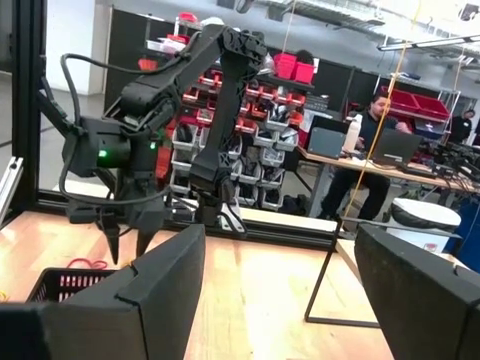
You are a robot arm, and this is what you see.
Q: How much reach is still needed along the approach axis to get level with the black tray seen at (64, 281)?
(A) 110.0 centimeters
(B) 52.5 centimeters
(C) 25.1 centimeters
A: C
Q: what's the side-to-side gap from the fingers to the black tray
(A) left by 25.1 centimeters
(B) right by 25.1 centimeters
A: A
Q: in gripper frame, up/down to the black tray?
(A) down by 21.4 centimeters
(B) up by 21.4 centimeters
A: A
